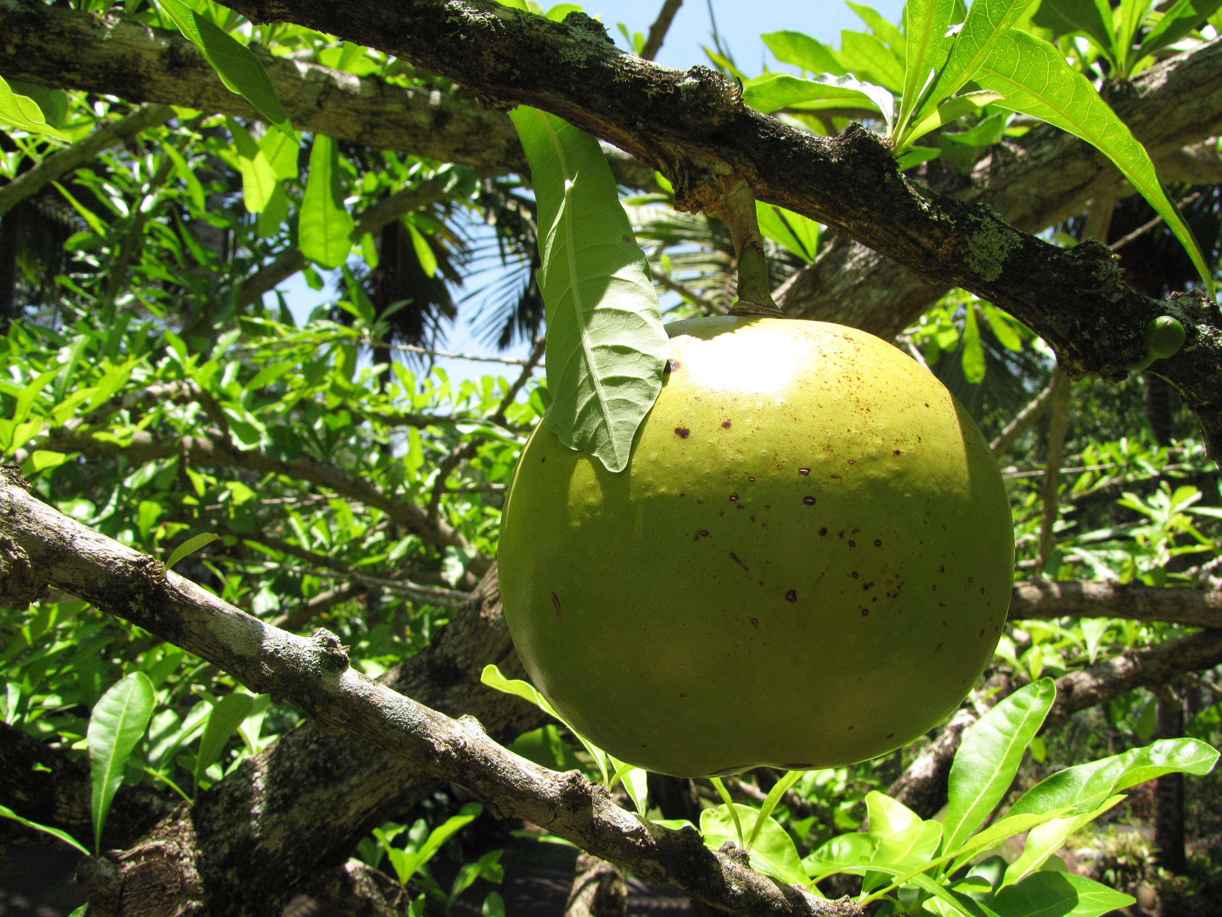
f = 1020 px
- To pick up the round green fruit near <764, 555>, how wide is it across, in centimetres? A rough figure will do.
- Roughly 17 centimetres
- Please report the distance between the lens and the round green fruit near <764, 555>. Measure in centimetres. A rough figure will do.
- Roughly 33 centimetres
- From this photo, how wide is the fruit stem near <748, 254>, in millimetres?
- Roughly 12 millimetres
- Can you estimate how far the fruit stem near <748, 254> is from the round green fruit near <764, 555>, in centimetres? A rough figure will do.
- Roughly 15 centimetres
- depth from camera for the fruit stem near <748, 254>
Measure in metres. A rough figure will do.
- Roughly 0.43 metres
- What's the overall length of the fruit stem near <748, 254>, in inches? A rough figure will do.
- Roughly 2 inches
